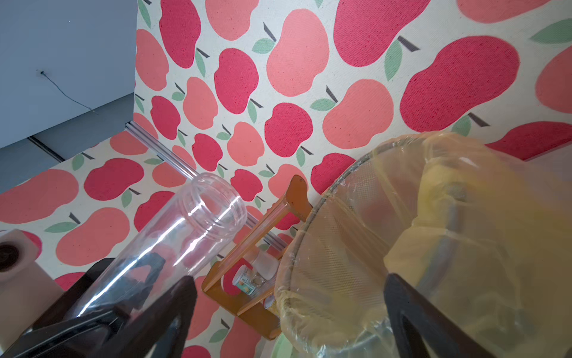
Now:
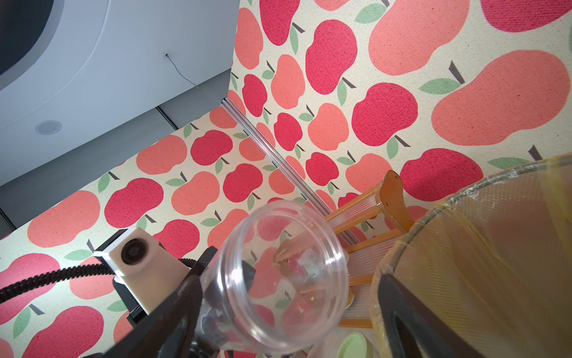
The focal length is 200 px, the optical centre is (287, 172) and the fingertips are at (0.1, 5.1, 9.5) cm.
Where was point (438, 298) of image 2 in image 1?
[334, 272]
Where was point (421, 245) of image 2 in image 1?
[315, 230]
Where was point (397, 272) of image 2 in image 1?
[298, 256]
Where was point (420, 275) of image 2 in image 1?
[316, 254]
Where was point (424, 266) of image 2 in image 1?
[319, 246]
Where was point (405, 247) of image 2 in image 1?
[303, 234]
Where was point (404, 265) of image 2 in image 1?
[303, 249]
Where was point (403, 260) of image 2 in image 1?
[302, 245]
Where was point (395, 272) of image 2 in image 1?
[296, 257]
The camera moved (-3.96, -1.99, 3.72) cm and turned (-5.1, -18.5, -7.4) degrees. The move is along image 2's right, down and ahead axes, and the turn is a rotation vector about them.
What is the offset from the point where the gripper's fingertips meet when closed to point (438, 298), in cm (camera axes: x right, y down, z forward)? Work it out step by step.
Match in image 1: (334, 272)
Lens distortion: small
Corrected for the turn = (334, 272) rotated by (5.1, 18.5, 7.4) degrees = (392, 272)
Shift in x = 392 − 438 = -46 px
Pixels from centre = 392 − 287 = 105 px
Depth = (focal length × move right − pixels from centre × move ahead) ÷ shift = (200 × (-3.96) − 105 × 3.72) ÷ (-46) = (-792 − 390.6) ÷ (-46) = -1182.6 ÷ (-46) = 25.7 cm
Right of the camera ≈ 19.4 cm
Down from the camera ≈ 15.1 cm
From the fingertips = (right, down, depth) − fingertips = (19.4, 15.1, 25.7) − (0.1, 5.1, 9.5) = (19.3, 10.0, 16.2) cm
Between the fingers? no
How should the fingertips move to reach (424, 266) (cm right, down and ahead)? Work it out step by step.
Match in image 1: (319, 246)
Lens distortion: small
Corrected for the turn = (319, 246) rotated by (5.1, 18.5, 7.4) degrees = (379, 241)
Shift in x = 379 − 424 = -45 px
Pixels from centre = 379 − 287 = 92 px
Depth = (focal length × move right − pixels from centre × move ahead) ÷ shift = (200 × (-3.96) − 92 × 3.72) ÷ (-45) = (-792 − 342.24) ÷ (-45) = -1134.24 ÷ (-45) = 25.2 cm
Right of the camera ≈ 17.4 cm
Down from the camera ≈ 10.9 cm
From the fingertips = (right, down, depth) − fingertips = (17.4, 10.9, 25.2) − (0.1, 5.1, 9.5) = (17.3, 5.8, 15.7) cm
Between the fingers? no
